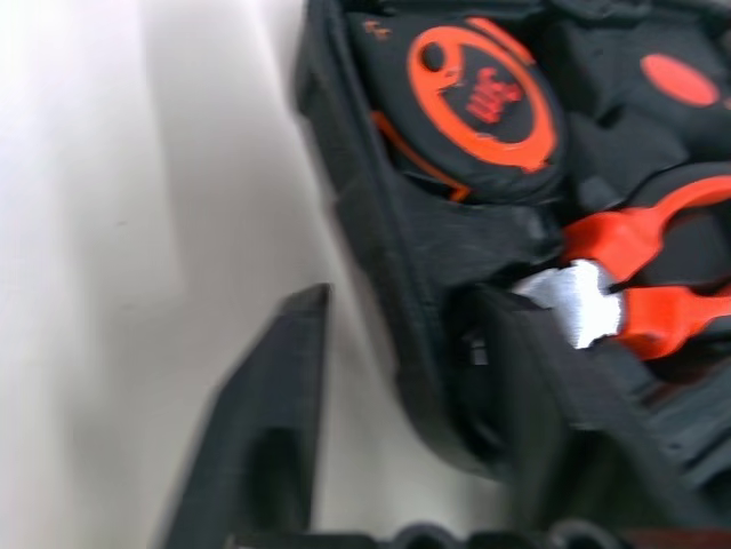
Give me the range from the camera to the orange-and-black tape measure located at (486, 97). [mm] 117 mm
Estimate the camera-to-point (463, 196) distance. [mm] 113 mm
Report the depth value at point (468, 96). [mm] 116 mm
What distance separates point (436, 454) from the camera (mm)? 104 mm
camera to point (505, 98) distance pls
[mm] 121 mm
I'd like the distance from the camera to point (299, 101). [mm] 119 mm
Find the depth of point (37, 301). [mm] 94 mm
